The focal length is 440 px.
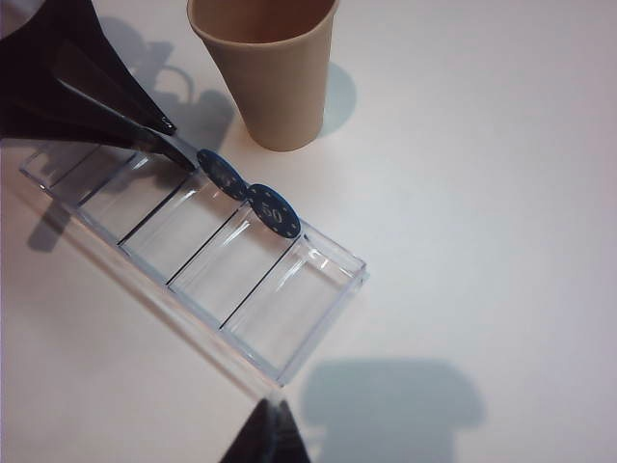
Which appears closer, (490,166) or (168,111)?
(490,166)

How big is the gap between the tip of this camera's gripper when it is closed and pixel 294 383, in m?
0.136

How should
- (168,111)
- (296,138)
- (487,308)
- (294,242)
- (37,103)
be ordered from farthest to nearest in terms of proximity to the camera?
(168,111)
(296,138)
(294,242)
(487,308)
(37,103)

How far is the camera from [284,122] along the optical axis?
0.860 ft

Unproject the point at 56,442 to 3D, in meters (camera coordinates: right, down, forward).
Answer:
(-0.129, 0.106, 0.220)

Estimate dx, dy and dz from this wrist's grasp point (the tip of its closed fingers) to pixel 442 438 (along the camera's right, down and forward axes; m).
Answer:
(0.070, 0.062, 0.114)

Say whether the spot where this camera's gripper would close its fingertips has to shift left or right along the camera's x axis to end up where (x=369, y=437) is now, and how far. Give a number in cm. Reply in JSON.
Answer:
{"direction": "right", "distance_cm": 3.6}

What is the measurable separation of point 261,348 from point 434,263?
10.7 cm

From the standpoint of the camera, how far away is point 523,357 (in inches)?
8.81

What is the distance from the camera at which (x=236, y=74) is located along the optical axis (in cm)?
22.7

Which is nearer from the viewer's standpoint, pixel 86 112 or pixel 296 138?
pixel 86 112

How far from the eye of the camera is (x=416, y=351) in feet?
0.749

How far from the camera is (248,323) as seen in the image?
0.240 m

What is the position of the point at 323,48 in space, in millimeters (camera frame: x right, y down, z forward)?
(5, -92, 224)

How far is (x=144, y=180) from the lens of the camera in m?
0.287

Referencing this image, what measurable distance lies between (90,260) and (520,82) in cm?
30.4

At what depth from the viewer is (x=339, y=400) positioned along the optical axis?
0.721 ft

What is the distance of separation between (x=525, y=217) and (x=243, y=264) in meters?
0.168

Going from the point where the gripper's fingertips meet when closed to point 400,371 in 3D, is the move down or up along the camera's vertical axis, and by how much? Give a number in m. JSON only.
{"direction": "down", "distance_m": 0.035}

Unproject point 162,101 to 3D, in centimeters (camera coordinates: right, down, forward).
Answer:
(-10.9, -9.3, 31.7)

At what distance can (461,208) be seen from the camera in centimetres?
26.4

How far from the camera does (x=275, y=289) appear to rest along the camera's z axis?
24.8 cm

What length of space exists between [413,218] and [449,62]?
0.132 meters

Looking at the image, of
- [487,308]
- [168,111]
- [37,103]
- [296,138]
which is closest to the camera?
[37,103]

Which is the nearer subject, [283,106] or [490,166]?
[283,106]

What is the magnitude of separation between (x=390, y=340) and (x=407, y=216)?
7.6 centimetres

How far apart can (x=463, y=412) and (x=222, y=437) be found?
0.388 ft
